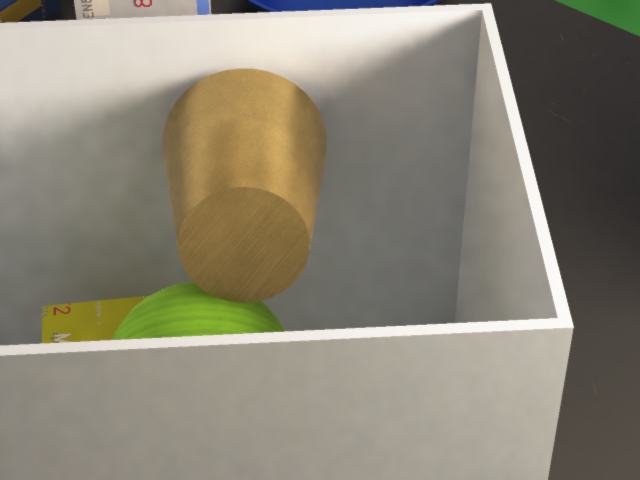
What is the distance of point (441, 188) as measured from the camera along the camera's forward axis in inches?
29.11

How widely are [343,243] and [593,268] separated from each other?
0.578 ft

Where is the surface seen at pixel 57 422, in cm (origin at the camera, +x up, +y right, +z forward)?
(-6.7, -9.7, 54.4)

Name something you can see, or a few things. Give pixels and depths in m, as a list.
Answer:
- cup (244,181): 0.599 m

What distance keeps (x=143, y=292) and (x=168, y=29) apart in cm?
16.9

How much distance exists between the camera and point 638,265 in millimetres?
860

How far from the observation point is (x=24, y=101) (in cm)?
68.5

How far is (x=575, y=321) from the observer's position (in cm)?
82.8

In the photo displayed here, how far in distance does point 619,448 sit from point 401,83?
227 mm

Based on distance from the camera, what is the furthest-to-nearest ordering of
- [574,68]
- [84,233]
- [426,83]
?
[574,68] → [84,233] → [426,83]

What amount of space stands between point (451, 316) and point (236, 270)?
0.723 ft

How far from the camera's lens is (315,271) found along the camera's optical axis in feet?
2.541

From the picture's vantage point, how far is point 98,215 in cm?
73.7

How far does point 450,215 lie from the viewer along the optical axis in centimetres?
75.3

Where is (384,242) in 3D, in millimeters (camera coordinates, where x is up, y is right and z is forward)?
(-1, 33, 763)

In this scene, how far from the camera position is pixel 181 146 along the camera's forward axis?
0.647 metres

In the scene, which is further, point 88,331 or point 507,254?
point 88,331

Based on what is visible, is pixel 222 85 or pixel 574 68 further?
pixel 574 68
